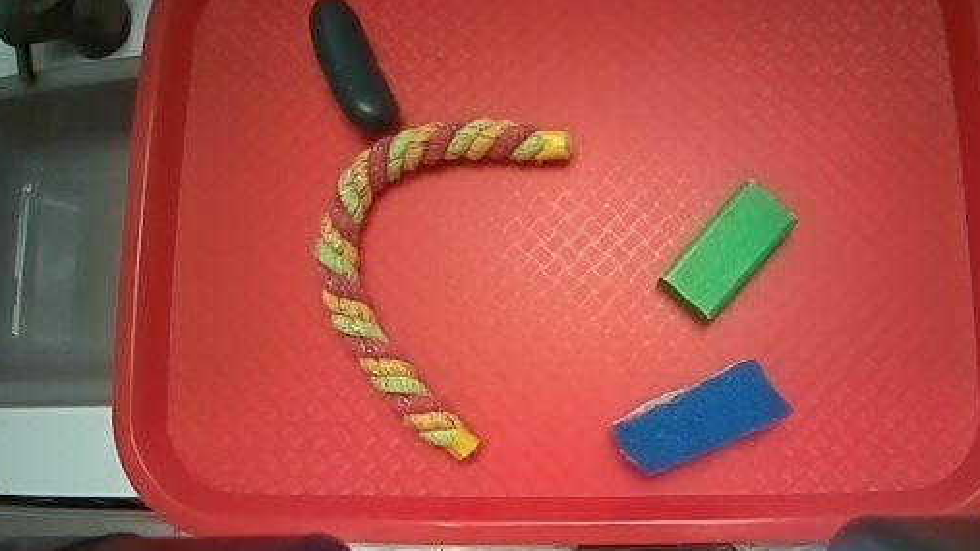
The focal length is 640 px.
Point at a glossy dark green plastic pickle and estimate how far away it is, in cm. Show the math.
Position in the image: (354, 60)
Edges: (325, 79), (373, 57)
Span in pixels = sqrt((373 - 325)**2 + (79 - 57)**2) = 53 px
Actual span ~ 2.5 cm
Distance from the camera = focal length * actual span / span in pixels = 640 * 2.5 / 53 = 30.2 cm
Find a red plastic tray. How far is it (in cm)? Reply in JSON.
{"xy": [580, 515], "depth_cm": 27.8}
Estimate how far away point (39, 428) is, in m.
0.30
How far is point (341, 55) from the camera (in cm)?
29.3
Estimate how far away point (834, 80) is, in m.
0.30
